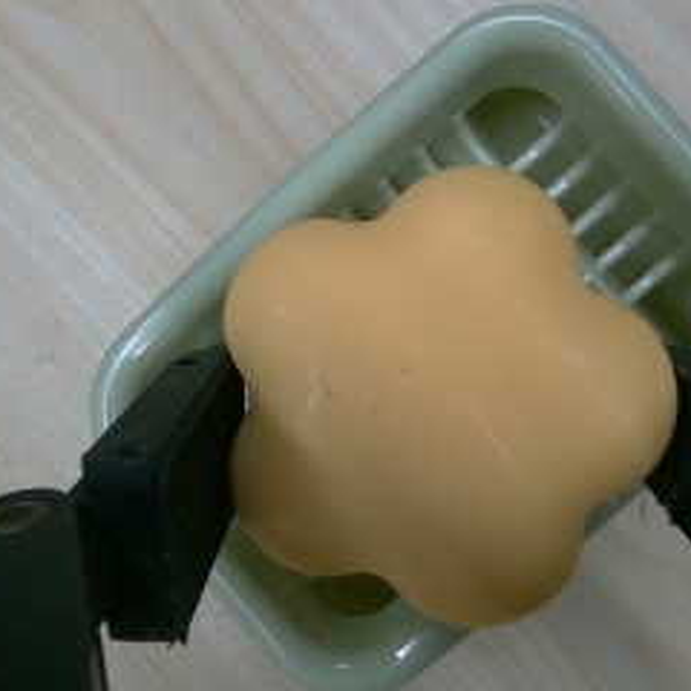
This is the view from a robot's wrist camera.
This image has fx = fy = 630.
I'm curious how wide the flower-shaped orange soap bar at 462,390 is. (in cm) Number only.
5.1

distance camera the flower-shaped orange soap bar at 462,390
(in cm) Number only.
7.1

